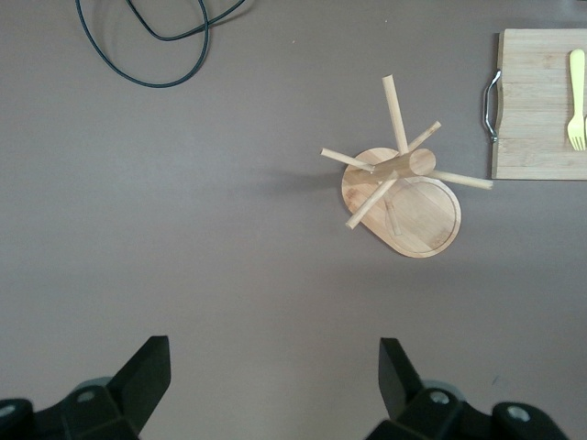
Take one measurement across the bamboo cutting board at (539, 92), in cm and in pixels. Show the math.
True span ≈ 23.7 cm
Edge pixels: (539, 29), (539, 179)
Apparent span = 179 − 29 = 150 px
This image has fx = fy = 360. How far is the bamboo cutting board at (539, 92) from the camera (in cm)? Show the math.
Distance from the camera = focal length × true span ÷ apparent span = 360 × 23.7 ÷ 150 = 56.9 cm
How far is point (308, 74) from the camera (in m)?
0.591
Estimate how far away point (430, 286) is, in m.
0.618
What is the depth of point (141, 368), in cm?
12.5
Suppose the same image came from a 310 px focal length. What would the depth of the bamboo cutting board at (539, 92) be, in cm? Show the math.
Distance from the camera = focal length × true span ÷ apparent span = 310 × 23.7 ÷ 150 = 49.0 cm
